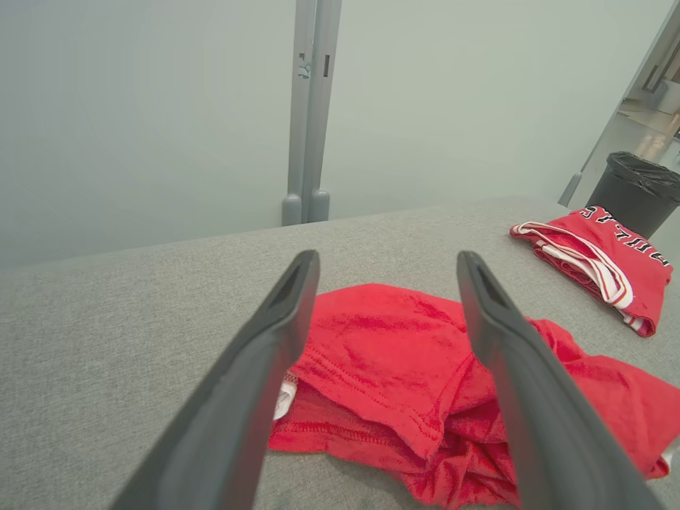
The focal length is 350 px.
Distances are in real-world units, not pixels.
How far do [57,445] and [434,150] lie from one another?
31.01 inches

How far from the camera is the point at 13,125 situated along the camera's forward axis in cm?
46.6

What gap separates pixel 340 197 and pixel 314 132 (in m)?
0.170

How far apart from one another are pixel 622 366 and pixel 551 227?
11.18 inches

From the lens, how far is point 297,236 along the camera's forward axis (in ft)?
1.347

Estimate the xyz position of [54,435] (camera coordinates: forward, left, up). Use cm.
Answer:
(21.1, 16.4, -10.4)

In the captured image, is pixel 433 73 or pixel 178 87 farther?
pixel 433 73

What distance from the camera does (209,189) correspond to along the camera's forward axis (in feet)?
2.073

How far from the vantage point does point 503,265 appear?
0.393 metres

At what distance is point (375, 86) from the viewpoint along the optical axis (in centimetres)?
63.8

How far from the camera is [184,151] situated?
574mm

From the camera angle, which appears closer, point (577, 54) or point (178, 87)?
point (178, 87)

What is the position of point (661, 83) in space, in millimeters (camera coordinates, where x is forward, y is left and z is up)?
(3691, -3971, 2130)

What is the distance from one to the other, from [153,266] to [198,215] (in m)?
0.344

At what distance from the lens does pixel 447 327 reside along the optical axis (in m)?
0.238

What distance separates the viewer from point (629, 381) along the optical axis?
18.0 cm

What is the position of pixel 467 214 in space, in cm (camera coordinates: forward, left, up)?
(49.9, -19.1, 6.0)

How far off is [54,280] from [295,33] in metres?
0.456

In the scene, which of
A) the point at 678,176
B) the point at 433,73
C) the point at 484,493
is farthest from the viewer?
the point at 678,176

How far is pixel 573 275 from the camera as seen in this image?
384 mm

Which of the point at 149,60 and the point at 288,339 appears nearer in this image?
the point at 288,339

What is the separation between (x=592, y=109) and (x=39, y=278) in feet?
4.180

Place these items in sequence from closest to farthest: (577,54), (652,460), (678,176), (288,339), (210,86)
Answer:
(288,339) < (652,460) < (210,86) < (577,54) < (678,176)
